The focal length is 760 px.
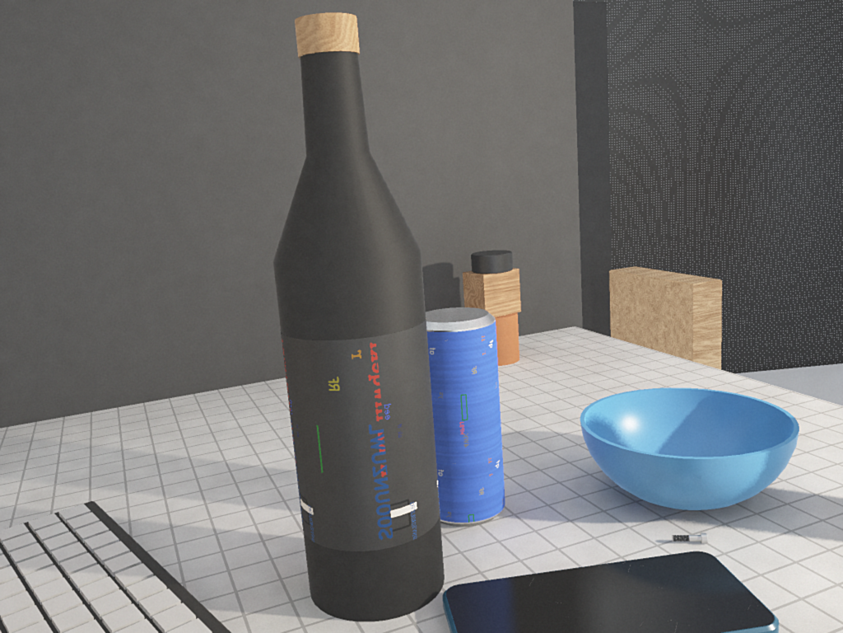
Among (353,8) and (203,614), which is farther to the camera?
(353,8)

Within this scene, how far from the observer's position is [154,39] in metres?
0.752

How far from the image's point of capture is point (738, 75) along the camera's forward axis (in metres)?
3.066

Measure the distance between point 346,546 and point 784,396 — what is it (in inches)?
18.54

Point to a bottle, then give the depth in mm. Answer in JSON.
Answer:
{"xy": [356, 355], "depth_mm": 362}

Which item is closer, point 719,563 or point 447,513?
point 719,563

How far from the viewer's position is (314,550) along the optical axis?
0.396 m

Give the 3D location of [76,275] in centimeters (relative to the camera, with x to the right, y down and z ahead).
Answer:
(-34.6, -4.1, 75.9)

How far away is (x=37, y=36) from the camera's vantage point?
71.2 cm

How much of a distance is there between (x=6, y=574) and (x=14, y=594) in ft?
0.083

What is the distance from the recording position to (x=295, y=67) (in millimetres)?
810

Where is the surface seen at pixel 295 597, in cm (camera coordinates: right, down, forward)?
(-6.9, 15.5, 41.8)

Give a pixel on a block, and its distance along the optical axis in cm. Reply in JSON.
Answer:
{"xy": [493, 292], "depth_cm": 83.1}

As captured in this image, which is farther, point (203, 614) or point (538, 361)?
point (538, 361)

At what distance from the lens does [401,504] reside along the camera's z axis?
1.254 feet

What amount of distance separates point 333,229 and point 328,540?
159mm

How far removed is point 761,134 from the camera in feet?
10.240

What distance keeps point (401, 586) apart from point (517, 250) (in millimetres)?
619

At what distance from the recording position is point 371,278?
0.357 metres
